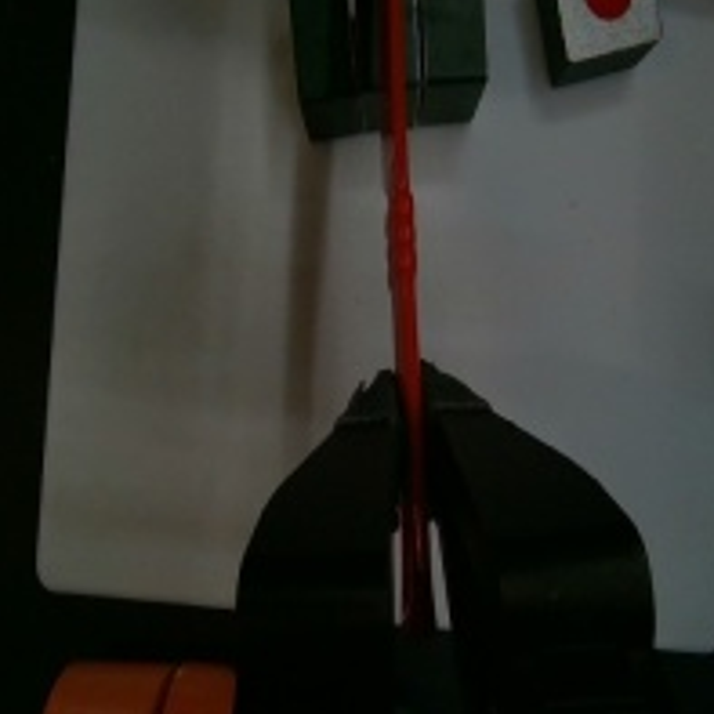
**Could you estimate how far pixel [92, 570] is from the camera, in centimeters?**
22.5

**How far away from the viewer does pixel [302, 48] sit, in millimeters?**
188

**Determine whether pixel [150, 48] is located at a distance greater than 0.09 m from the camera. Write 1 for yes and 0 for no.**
1

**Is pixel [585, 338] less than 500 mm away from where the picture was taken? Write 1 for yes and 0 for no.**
1

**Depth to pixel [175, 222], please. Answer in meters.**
0.223

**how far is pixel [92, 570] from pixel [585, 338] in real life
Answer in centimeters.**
20.3

